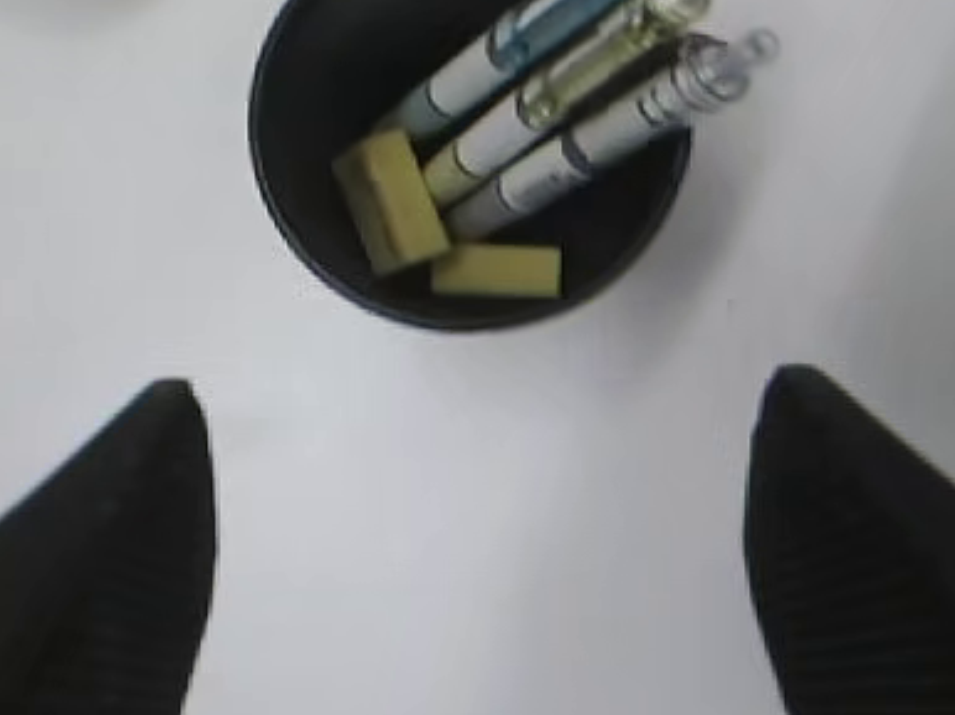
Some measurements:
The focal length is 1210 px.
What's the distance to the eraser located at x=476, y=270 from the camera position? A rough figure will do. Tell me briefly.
290 millimeters.
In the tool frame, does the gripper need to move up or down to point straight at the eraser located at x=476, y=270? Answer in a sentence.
It's down.
